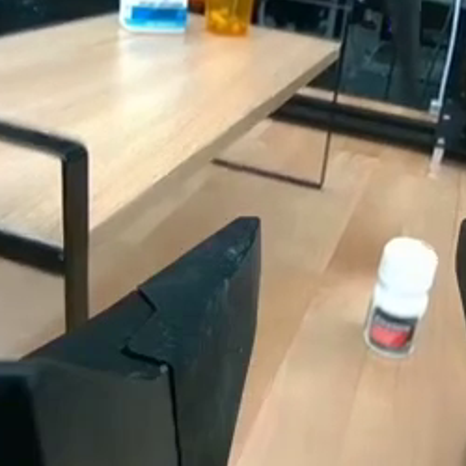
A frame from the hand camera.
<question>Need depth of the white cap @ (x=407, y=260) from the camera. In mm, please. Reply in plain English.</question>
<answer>The white cap @ (x=407, y=260) lies at roughly 364 mm from the camera.</answer>
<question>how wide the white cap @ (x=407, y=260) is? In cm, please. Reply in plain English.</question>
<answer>Edge to edge, the white cap @ (x=407, y=260) spans 3.3 cm.</answer>
